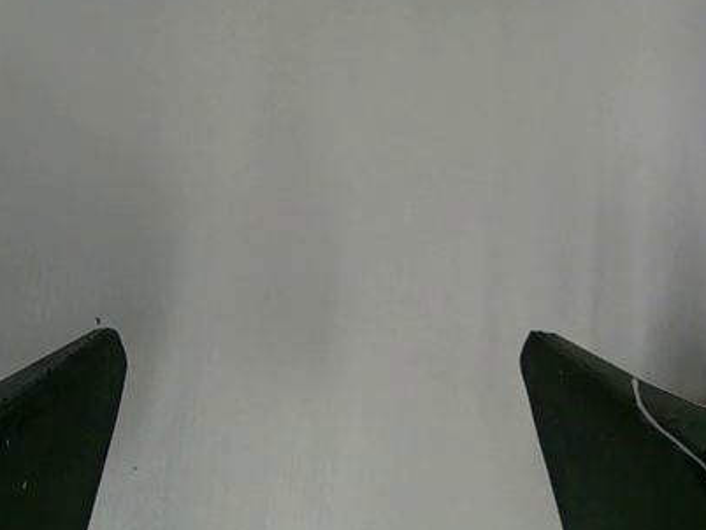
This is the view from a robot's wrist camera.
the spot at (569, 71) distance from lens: 40 cm
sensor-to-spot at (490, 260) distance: 34 cm
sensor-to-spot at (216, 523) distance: 25 cm
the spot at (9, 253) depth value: 21 cm
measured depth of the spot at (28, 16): 22 cm
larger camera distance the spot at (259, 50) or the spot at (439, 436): the spot at (439, 436)
